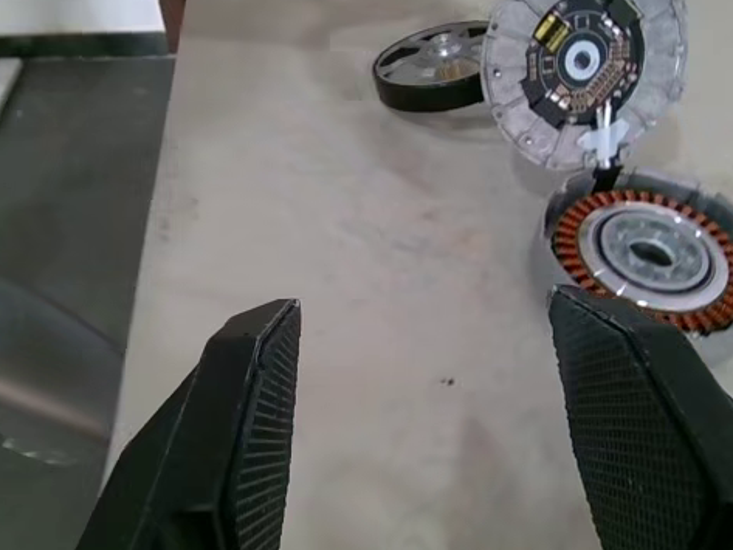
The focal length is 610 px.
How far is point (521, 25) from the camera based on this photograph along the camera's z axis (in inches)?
9.98

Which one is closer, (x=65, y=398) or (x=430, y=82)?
(x=430, y=82)

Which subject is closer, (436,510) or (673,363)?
(673,363)

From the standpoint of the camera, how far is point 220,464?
6.3cm

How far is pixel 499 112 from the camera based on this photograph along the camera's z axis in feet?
0.86

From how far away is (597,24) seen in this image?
0.838 ft

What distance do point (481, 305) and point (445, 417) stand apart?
5.3 centimetres

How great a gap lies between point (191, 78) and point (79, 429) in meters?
0.27

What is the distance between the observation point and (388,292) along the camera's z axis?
25.5 centimetres

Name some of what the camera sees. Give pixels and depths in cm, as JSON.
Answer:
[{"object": "housing", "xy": [651, 251], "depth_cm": 25.1}]

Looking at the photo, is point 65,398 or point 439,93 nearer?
point 439,93

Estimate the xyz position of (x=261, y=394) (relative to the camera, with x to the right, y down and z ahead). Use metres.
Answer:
(-0.012, 0.014, 0.073)

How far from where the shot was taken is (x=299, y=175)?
305 millimetres

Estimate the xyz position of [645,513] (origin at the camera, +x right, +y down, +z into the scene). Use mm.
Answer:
(33, 28, 71)

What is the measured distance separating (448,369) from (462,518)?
5.5cm

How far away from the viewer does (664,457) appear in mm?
67

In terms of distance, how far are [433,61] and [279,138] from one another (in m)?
0.10

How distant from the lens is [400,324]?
0.24 m
